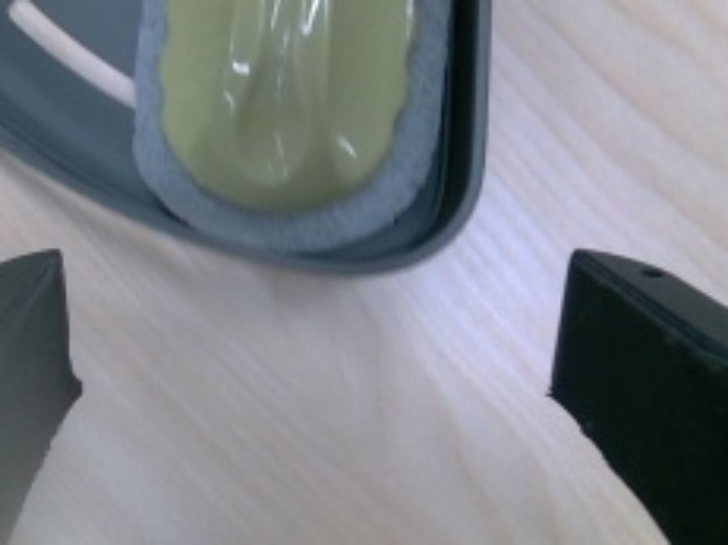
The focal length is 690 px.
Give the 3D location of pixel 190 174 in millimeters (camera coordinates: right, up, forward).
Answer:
(-43, 24, 166)

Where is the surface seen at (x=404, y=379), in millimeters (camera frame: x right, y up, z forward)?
(11, -31, 205)

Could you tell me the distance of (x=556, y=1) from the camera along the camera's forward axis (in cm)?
20.7

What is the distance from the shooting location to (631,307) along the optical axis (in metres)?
0.088

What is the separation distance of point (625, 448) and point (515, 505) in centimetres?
12.7

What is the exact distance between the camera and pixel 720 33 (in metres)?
0.211

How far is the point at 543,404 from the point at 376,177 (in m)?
0.086

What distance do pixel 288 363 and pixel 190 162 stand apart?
7.0 centimetres

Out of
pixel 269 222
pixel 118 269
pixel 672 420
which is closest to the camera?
pixel 672 420

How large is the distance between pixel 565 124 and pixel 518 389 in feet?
0.255

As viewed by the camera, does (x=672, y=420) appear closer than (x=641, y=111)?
Yes

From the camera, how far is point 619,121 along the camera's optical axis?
0.210 metres

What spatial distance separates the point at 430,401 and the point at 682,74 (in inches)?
4.67

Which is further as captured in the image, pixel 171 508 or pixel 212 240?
pixel 171 508

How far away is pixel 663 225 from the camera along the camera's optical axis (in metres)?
0.212

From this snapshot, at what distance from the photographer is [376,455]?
20.5 cm

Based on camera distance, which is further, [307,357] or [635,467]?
[307,357]

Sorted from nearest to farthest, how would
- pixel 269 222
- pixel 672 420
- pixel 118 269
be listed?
pixel 672 420 → pixel 269 222 → pixel 118 269

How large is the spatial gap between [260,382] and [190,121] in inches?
3.21

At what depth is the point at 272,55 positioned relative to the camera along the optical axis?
15.5cm

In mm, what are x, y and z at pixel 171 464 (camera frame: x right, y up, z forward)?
(-57, -57, 199)

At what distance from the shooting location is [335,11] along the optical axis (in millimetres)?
157

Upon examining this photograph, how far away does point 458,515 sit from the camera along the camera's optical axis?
207 millimetres
